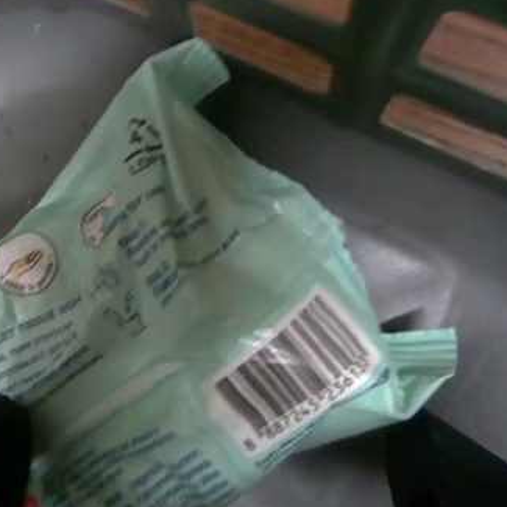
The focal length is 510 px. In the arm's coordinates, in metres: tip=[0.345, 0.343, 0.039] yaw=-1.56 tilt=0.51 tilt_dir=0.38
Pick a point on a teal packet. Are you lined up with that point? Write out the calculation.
Teal packet: at (163, 314)
Spot straight below the gripper: (199, 425)
Error right in the picture ≈ -0.005 m
Error up in the picture ≈ 0.023 m
Picture right, in the arm's axes = (cos(yaw), sin(yaw)) = (cos(-1.56), sin(-1.56)) = (0.011, -1.000)
Picture up, in the arm's axes = (-sin(yaw), cos(yaw)) = (1.000, 0.011)
Move = error right × picture right + error up × picture up = -0.005 × (0.011, -1.000) + 0.023 × (1.000, 0.011) = (0.023, 0.005) m
Goal = tip + move = (0.345, 0.343) + (0.023, 0.005) = (0.368, 0.348) m
Length of the move = √(0.023² + 0.005²) = 0.024 m
Lined up (within 0.02 m)? 0.024 ≥ 0.02, so no
